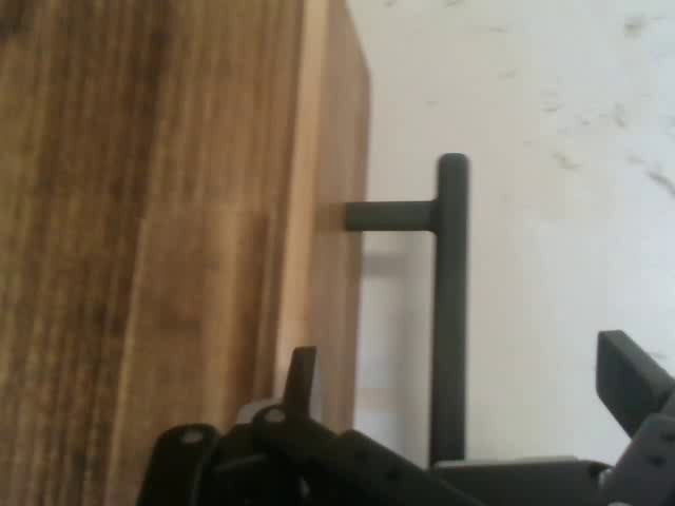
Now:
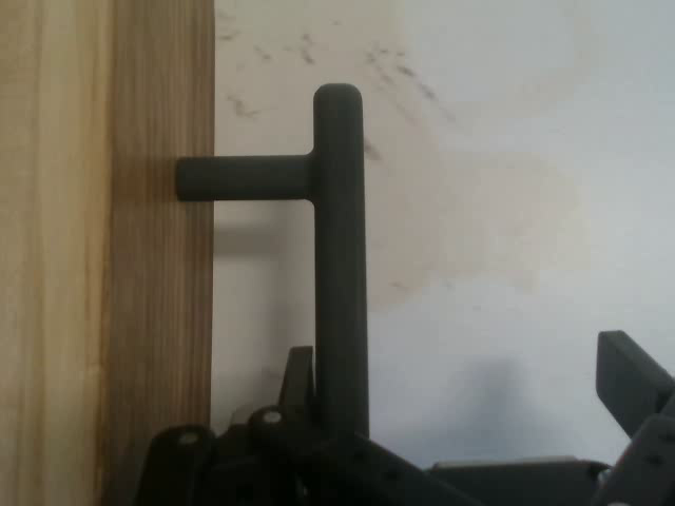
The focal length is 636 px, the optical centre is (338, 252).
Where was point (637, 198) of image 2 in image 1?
out of view
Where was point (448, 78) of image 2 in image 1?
out of view
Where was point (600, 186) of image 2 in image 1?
out of view
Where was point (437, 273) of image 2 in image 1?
out of view
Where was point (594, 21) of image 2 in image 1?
out of view
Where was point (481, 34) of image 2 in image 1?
out of view
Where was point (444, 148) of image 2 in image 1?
out of view
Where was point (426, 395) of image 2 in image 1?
out of view
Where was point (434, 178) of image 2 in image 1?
out of view
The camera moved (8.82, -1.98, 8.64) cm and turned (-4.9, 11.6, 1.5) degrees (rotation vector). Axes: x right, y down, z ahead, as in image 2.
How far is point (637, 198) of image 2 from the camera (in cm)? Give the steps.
Match in image 1: out of view, so can't triangulate
Estimated depth ≈ 25.4 cm
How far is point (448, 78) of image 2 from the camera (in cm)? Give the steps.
Match in image 1: out of view, so can't triangulate
Estimated depth ≈ 26.2 cm
